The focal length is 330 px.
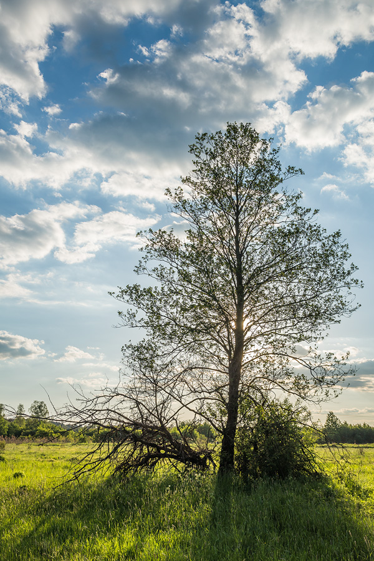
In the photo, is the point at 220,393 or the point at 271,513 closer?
the point at 271,513

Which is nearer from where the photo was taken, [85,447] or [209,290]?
[209,290]

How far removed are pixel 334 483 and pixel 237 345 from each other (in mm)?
5276

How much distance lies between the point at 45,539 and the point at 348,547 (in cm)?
530

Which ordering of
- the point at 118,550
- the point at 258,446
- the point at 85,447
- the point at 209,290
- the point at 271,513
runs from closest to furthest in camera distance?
the point at 118,550, the point at 271,513, the point at 258,446, the point at 209,290, the point at 85,447

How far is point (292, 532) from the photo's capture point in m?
5.95

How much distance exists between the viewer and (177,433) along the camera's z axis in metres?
13.4

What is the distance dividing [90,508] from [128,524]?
1722 mm

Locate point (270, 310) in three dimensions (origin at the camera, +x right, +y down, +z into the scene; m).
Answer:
(3.33, 1.20, 13.29)

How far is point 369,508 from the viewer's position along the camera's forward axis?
26.2 ft

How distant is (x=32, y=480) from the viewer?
12445mm

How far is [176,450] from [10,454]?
63.7ft

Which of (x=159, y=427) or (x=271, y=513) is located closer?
(x=271, y=513)

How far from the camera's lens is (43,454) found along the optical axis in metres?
24.9

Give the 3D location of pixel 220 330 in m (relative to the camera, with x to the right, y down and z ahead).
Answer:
(1.36, 1.98, 13.36)

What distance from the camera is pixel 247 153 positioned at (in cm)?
1451

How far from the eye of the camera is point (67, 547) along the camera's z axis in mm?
5805

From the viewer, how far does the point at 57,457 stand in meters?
22.5

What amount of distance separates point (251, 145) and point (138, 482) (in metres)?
13.4

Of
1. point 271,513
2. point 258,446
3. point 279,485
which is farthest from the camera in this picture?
point 258,446

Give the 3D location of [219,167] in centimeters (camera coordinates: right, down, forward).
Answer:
(138, -485, 1442)

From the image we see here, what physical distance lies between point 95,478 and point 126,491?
3023 mm

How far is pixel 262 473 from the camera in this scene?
33.7 ft
